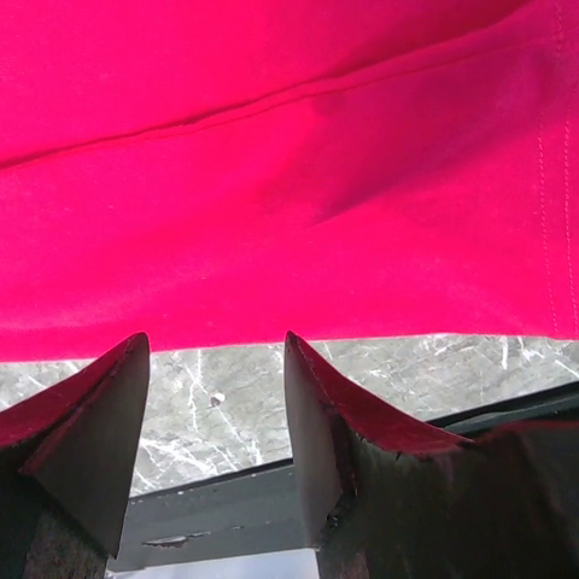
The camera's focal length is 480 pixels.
Q1. Please say if the red cloth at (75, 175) is on the left or right of the tool. Use a full sentence.
A1. The side of the gripper that the red cloth is on is the left.

Q2. How deep is the red cloth relative to the fingertips, in the gripper's pointing direction in cm? Use a full sentence.
A2. To be level with the red cloth, the gripper must still advance 6.5 centimeters.

